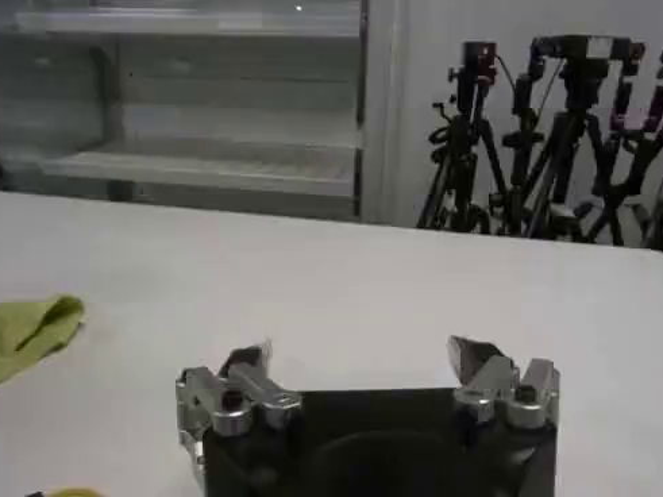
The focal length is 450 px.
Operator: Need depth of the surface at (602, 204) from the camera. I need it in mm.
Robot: 1242
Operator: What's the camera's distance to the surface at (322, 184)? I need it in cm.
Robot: 109
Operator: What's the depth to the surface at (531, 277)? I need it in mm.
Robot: 507
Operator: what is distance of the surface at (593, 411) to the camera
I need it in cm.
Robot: 31
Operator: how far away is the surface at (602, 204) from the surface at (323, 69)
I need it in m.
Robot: 0.91
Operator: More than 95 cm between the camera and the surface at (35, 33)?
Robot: yes
